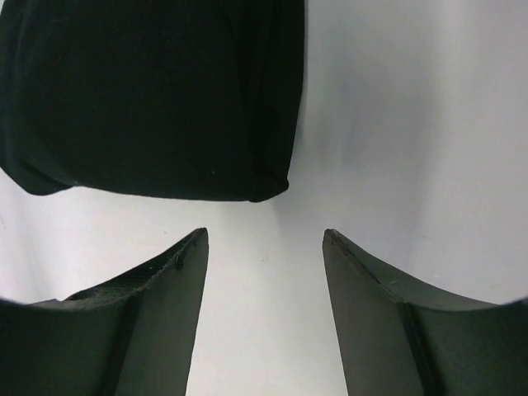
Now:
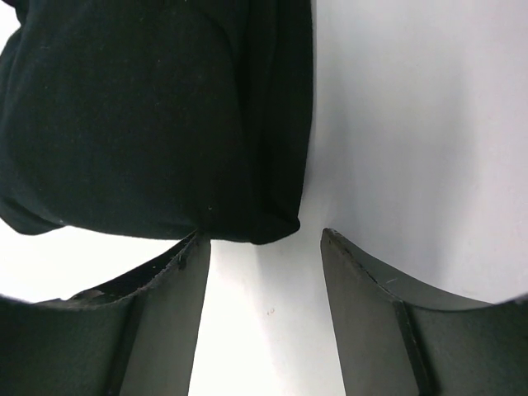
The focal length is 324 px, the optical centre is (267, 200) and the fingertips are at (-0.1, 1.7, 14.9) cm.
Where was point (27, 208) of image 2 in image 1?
[42, 171]
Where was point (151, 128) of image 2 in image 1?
[165, 102]
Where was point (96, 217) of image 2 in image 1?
[110, 178]
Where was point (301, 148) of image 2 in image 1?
[291, 118]
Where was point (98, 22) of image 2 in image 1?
[109, 1]
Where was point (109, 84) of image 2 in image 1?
[122, 59]
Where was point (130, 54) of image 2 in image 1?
[141, 33]
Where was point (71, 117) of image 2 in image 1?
[85, 88]
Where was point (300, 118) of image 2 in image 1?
[293, 89]
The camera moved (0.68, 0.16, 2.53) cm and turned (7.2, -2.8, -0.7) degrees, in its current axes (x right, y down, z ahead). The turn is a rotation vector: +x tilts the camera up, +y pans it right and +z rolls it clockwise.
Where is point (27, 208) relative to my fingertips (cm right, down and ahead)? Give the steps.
Same point in image 1: (42, 171)
Lens distortion: small
Without the rotation = (42, 171) rotated by (-7.2, 2.8, 0.7) degrees = (66, 210)
Parallax in x = 66 − 27 = 39 px
Pixels from centre = 66 − 267 = -201 px
Depth = (focal length × move right − pixels from centre × move ahead) / parallax = (324 × 0.68 − (-201) × 2.53) / 39 = (220.32 − (-508.53)) / 39 = 728.85 / 39 = 18.7 cm
Right of the camera ≈ -14.1 cm
Down from the camera ≈ 0.5 cm
From the fingertips = (right, down, depth) − fingertips = (-14.1, 0.5, 18.7) − (-0.1, 1.7, 14.9) = (-14.0, -1.2, 3.8) cm
Between the fingers? no
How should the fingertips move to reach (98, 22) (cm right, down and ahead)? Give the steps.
Same point in image 1: (109, 1)
Lens distortion: small
Without the rotation = (109, 1) rotated by (-7.2, 2.8, 0.7) degrees = (139, 55)
Parallax in x = 139 − 98 = 41 px
Pixels from centre = 139 − 267 = -128 px
Depth = (focal length × move right − pixels from centre × move ahead) / parallax = (324 × 0.68 − (-128) × 2.53) / 41 = (220.32 − (-323.84)) / 41 = 544.16 / 41 = 13.3 cm
Right of the camera ≈ -7.1 cm
Down from the camera ≈ -7.4 cm
From the fingertips = (right, down, depth) − fingertips = (-7.1, -7.4, 13.3) − (-0.1, 1.7, 14.9) = (-7.0, -9.1, -1.6) cm
Between the fingers? no
